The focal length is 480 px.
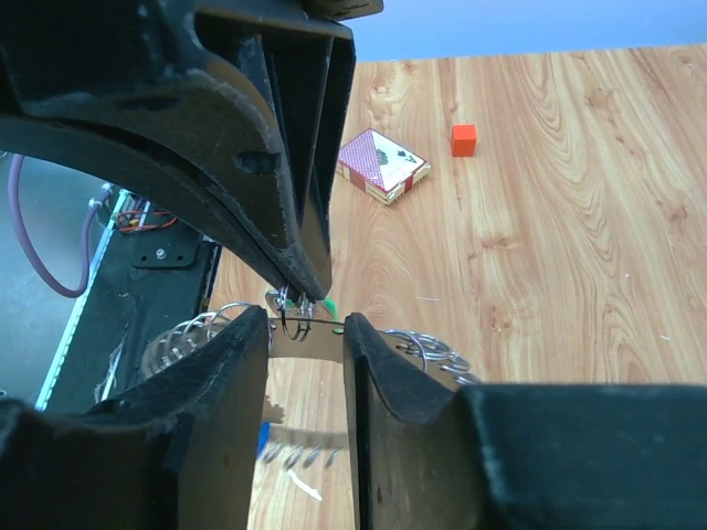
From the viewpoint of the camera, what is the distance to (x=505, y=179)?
0.532 meters

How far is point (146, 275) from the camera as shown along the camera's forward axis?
0.481 meters

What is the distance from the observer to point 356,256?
485 mm

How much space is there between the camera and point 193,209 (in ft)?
0.346

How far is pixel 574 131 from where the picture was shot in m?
0.569

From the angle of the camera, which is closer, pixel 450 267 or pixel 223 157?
pixel 223 157

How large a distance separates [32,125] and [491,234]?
466mm

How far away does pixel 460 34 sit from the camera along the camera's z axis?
0.682m

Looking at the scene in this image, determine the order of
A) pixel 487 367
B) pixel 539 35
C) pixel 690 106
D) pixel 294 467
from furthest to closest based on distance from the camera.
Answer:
pixel 539 35 > pixel 690 106 > pixel 487 367 > pixel 294 467

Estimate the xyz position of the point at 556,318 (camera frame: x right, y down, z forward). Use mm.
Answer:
(180, 48, 435)

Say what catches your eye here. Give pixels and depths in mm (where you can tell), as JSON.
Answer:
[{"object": "red card box", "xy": [381, 165], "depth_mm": 528}, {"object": "keyring", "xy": [306, 310]}, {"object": "small red block", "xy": [462, 139], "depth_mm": 541}]

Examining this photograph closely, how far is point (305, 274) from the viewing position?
0.135 meters

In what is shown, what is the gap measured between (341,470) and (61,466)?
1.188 feet

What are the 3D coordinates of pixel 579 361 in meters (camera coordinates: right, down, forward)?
(0.190, 0.082, 0.411)

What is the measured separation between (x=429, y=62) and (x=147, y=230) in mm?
440

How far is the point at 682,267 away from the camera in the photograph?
1.501ft

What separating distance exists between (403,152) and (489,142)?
0.359 feet

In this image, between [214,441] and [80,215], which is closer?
[214,441]
